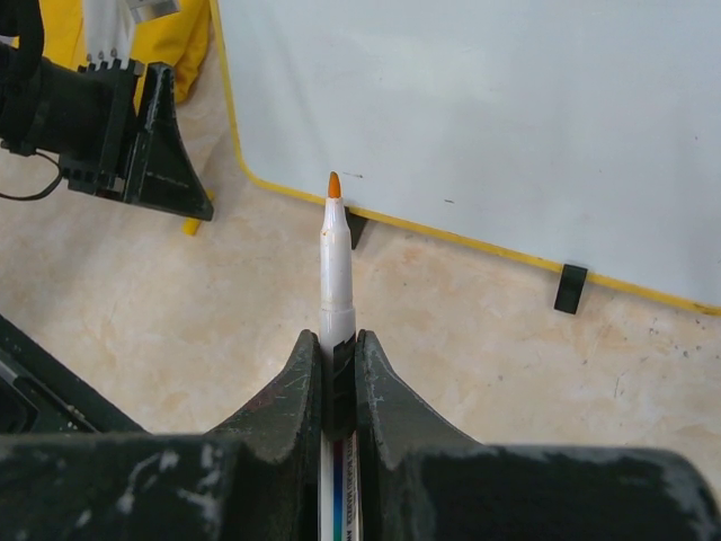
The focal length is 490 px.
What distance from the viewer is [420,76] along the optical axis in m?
0.27

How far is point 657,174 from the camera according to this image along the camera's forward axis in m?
0.24

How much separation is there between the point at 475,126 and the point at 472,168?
0.97 inches

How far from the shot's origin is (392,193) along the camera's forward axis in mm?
322

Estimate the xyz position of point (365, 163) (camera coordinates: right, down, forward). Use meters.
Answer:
(0.003, -0.070, 0.320)

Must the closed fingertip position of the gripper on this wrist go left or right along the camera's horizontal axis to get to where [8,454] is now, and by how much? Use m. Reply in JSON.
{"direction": "left", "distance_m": 0.020}

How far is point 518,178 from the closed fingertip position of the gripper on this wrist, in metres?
0.17

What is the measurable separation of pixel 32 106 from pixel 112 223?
0.19m

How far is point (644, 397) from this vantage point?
0.28 m

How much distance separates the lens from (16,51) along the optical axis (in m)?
0.27

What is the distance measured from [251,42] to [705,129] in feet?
0.85

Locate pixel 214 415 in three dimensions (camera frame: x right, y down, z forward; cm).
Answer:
(-10.8, 10.7, 35.6)

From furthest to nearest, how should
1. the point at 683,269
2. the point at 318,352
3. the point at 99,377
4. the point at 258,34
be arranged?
the point at 99,377 → the point at 258,34 → the point at 683,269 → the point at 318,352

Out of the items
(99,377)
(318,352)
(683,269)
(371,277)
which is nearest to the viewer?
(318,352)

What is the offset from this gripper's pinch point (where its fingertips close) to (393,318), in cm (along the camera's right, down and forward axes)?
(2.8, 1.2, 19.2)

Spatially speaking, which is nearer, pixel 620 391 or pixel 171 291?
pixel 620 391

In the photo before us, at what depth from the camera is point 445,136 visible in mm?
284

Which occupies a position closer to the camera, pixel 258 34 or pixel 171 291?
pixel 258 34

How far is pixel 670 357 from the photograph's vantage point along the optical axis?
0.923ft

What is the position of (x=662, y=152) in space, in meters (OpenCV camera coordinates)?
(0.145, -0.057, 0.233)

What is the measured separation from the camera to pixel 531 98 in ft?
0.82

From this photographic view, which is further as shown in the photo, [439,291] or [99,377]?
[99,377]

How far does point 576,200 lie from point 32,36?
0.31m

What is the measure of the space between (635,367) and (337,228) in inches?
9.50

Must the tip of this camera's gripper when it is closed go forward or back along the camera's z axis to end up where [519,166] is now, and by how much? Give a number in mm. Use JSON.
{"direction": "forward", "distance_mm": 123}

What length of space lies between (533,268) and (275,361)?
0.19 meters

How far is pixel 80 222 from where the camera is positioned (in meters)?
0.47
